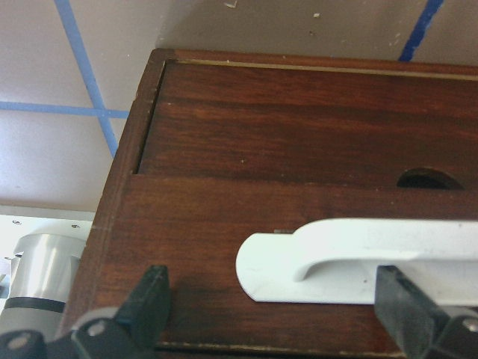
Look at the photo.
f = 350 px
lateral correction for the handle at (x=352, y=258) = right
